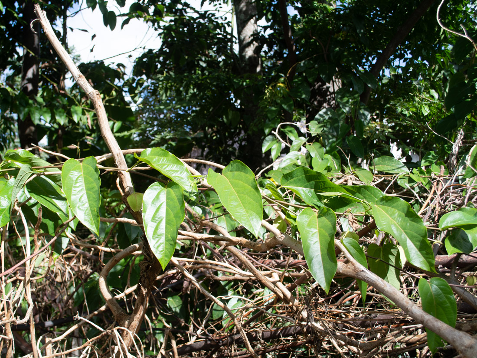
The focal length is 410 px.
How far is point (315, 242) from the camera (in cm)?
55.7
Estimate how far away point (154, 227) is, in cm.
55.8
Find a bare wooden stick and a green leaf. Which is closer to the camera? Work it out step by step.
Bare wooden stick: pixel (93, 98), depth ≈ 71.1 cm
Green leaf: pixel (162, 218), depth ≈ 56.7 cm
Comparison: 56.7 < 71.1
Answer: green leaf
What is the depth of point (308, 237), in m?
0.56
